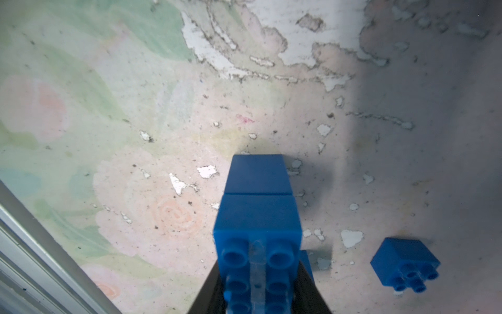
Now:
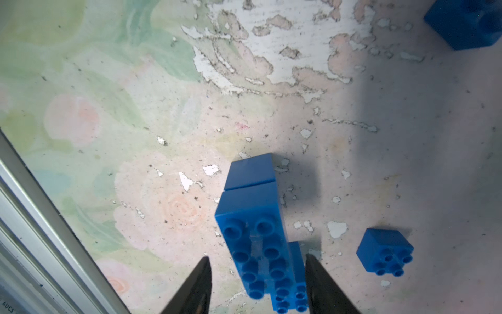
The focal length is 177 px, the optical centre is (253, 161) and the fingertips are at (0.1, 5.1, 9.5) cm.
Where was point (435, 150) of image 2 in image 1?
[480, 152]
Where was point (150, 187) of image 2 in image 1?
[136, 190]
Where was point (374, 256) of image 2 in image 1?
[394, 270]
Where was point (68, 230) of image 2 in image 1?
[46, 235]
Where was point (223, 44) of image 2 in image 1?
[222, 8]
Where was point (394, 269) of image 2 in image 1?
[416, 285]
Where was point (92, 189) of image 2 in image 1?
[68, 191]
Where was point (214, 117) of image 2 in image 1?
[210, 107]
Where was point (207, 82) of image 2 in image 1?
[201, 62]
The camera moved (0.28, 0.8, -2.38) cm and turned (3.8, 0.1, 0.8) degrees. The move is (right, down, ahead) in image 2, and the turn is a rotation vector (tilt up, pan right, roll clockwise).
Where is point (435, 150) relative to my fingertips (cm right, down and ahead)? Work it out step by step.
In image 1: (480, 152)
Lens distortion: small
With the camera's turn undone = (480, 152) rotated by (-3.8, -0.1, -0.8) degrees = (479, 161)
Parallax in x = 479 − 435 = 44 px
Pixels from centre = 479 − 253 = 226 px
Depth = (focal length × move right − pixels from centre × move ahead) / parallax = (177 × 0.28 − 226 × (-2.38)) / 44 = (49.56 − (-537.88)) / 44 = 587.44 / 44 = 13.4 cm
Right of the camera = (x − centre x) × depth / focal length = (435 − 253) × 13.4 / 177 = 13.8 cm
Down from the camera = (y − centre y) × depth / focal length = (150 − 161) × 13.4 / 177 = -0.8 cm
Offset = (right, down, depth) − fingertips = (13.8, -0.8, 13.4) − (0.1, 5.1, 9.5) = (13.7, -5.9, 3.9) cm
Would closing now pinch that exact spot? no
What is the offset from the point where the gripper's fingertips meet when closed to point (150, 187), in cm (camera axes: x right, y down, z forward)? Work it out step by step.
In image 1: (136, 190)
Lens distortion: small
With the camera's turn undone = (136, 190) rotated by (-3.8, -0.1, -0.8) degrees = (134, 204)
Parallax in y = 204 − 187 = 17 px
Pixels from centre = 204 − 161 = 43 px
Depth = (focal length × move down − pixels from centre × move ahead) / parallax = (177 × 0.8 − 43 × (-2.38)) / 17 = (141.6 − (-102.34)) / 17 = 243.94 / 17 = 14.3 cm
Right of the camera = (x − centre x) × depth / focal length = (150 − 253) × 14.3 / 177 = -8.3 cm
Down from the camera = (y − centre y) × depth / focal length = (187 − 161) × 14.3 / 177 = 2.1 cm
Offset = (right, down, depth) − fingertips = (-8.3, 2.1, 14.3) − (0.1, 5.1, 9.5) = (-8.4, -3.0, 4.8) cm
Would closing now pinch that exact spot? no
